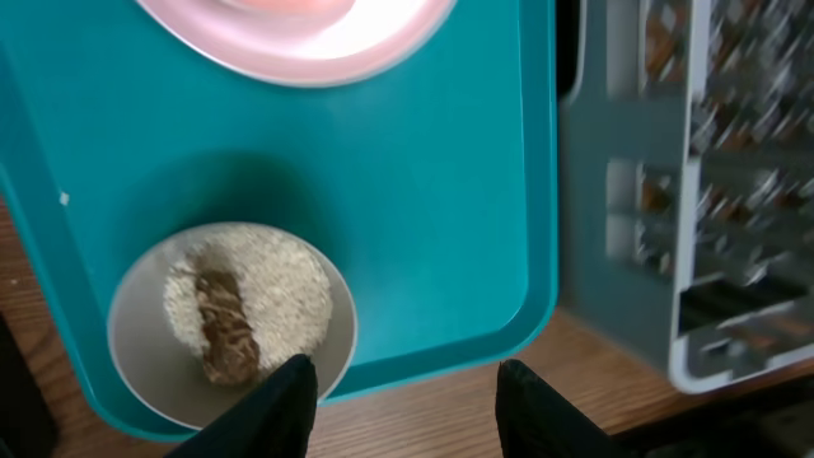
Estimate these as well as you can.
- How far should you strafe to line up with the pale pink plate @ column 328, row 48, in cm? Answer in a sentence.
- Lining my fingers up with the pale pink plate @ column 328, row 48 takes a sideways move of 4.1 cm to the left.
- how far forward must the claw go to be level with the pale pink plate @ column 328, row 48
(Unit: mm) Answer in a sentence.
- The axial distance from the jaws to the pale pink plate @ column 328, row 48 is 166 mm.
